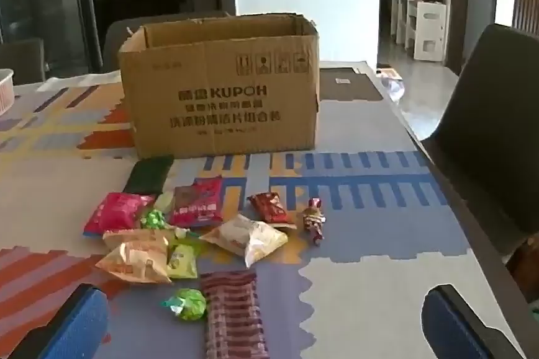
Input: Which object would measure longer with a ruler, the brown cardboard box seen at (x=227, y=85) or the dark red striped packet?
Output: brown cardboard box
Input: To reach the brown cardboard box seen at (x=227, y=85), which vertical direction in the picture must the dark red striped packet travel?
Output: up
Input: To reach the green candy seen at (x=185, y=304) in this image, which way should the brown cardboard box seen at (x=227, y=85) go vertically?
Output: down
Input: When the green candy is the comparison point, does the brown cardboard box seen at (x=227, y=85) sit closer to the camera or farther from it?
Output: farther
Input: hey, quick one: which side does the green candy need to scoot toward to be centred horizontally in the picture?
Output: right
